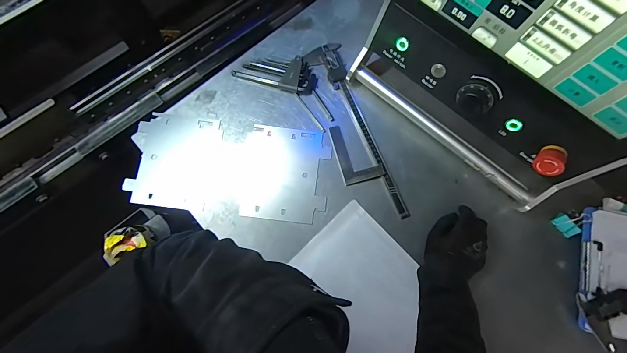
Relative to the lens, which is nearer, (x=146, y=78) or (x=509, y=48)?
(x=509, y=48)

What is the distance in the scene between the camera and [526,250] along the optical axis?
563 mm

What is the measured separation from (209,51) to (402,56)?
0.43 m

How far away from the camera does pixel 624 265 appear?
556 millimetres

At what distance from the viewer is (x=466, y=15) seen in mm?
418

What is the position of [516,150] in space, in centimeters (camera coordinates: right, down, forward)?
(35.2, -4.5, 51.3)

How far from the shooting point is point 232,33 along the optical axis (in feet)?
2.23

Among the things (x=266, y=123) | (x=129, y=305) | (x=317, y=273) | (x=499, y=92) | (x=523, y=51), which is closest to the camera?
(x=129, y=305)

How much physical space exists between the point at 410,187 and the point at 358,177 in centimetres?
10.9

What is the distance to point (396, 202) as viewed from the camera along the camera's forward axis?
593mm

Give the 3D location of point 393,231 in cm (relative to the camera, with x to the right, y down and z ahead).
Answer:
(15.7, 10.8, 57.8)

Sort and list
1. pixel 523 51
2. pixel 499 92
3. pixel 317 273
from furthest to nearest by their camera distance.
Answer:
pixel 317 273, pixel 499 92, pixel 523 51

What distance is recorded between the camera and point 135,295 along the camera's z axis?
264 millimetres

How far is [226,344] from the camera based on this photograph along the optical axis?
7.28 inches

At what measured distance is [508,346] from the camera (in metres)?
0.54

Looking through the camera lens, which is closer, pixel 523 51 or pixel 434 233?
pixel 523 51

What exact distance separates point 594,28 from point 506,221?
0.36 meters

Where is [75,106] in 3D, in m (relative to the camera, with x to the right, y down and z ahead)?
(-0.482, -0.141, 0.601)

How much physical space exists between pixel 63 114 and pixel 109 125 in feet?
0.28

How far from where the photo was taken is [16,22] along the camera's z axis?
0.65 metres

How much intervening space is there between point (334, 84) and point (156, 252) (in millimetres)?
482

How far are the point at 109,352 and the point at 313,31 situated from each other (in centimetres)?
66.6
